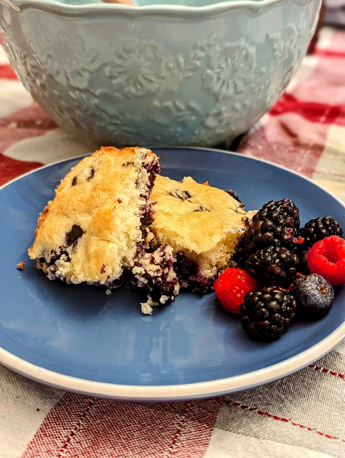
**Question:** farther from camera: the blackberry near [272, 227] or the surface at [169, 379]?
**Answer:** blackberry near [272, 227]

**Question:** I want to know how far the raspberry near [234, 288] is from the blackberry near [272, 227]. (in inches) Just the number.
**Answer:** 1.2

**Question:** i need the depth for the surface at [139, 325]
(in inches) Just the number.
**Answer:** 10.6

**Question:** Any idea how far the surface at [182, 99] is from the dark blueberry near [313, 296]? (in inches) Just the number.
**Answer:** 5.1

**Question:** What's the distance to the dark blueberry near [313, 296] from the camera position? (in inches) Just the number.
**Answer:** 10.2

